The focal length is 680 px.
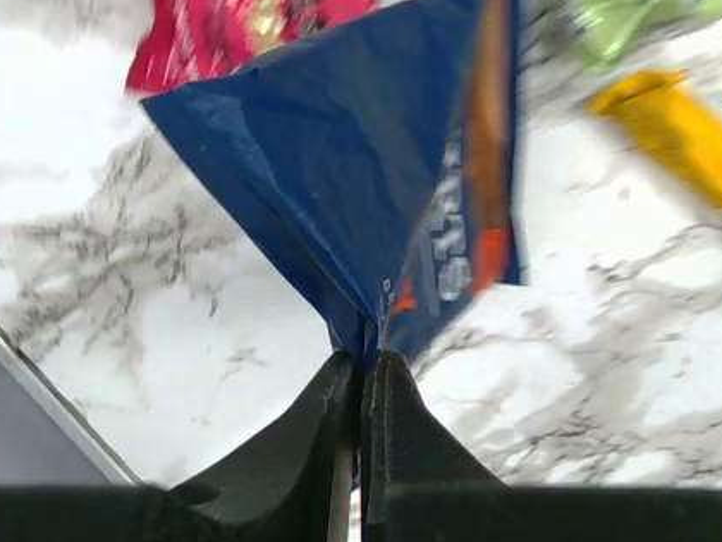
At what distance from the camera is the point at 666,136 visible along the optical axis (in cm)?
26.2

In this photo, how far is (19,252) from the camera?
31.4 centimetres

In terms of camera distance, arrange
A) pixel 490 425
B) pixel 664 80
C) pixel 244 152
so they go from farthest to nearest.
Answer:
pixel 490 425 > pixel 664 80 > pixel 244 152

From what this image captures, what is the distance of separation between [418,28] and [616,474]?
266mm

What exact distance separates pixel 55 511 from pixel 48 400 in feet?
1.119

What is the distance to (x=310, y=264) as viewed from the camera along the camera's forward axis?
125 millimetres

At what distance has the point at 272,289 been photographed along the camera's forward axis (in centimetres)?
31.3

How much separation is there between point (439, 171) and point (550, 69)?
0.521 ft

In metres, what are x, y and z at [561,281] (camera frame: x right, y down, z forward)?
(0.092, 0.005, 0.306)

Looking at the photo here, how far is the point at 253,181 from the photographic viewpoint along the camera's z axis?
11.8cm

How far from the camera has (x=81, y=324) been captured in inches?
12.70

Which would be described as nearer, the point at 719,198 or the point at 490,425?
the point at 719,198

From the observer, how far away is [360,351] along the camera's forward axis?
135 millimetres

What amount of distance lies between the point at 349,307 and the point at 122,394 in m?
0.239

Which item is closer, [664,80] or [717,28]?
[664,80]

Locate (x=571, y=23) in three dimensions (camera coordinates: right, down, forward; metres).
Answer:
(0.080, -0.094, 0.253)

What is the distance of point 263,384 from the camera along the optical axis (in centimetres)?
32.7

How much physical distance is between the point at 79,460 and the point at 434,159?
0.935 feet

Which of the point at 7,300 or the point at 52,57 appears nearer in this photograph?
the point at 52,57

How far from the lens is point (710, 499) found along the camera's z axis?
0.105ft

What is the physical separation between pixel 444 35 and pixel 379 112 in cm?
3.5

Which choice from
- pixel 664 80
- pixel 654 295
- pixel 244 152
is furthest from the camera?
pixel 654 295

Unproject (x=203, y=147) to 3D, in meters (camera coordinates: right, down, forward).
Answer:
(-0.027, -0.021, 0.118)
